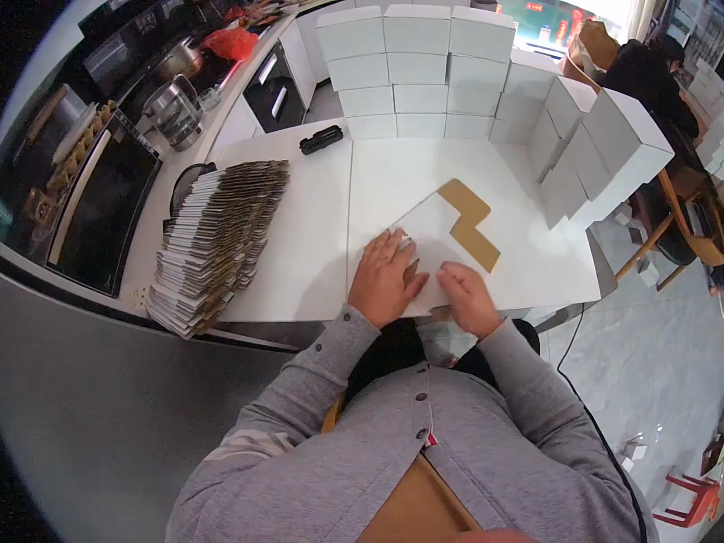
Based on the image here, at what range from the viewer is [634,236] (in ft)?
4.076

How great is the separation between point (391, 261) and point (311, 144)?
388 millimetres

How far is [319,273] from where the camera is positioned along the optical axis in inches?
21.42

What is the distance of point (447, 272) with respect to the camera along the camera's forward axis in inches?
16.42

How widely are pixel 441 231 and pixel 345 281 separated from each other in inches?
8.27

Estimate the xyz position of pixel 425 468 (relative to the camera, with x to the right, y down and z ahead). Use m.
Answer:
(0.059, 0.205, 0.229)

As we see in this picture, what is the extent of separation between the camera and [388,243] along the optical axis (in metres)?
0.509

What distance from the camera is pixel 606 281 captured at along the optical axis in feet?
2.239

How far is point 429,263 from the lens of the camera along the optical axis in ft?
1.664

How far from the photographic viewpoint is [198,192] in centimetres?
48.4

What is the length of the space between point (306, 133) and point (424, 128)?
301mm

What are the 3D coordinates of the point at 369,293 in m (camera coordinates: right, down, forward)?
(0.012, 0.035, 0.451)

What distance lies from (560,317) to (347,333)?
0.795m

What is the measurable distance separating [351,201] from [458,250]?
24.9 cm

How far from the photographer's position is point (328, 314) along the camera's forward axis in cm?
50.8

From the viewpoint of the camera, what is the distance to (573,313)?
0.712m

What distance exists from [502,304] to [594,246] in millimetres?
665

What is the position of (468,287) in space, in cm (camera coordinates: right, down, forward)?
(15.9, 2.4, 39.4)
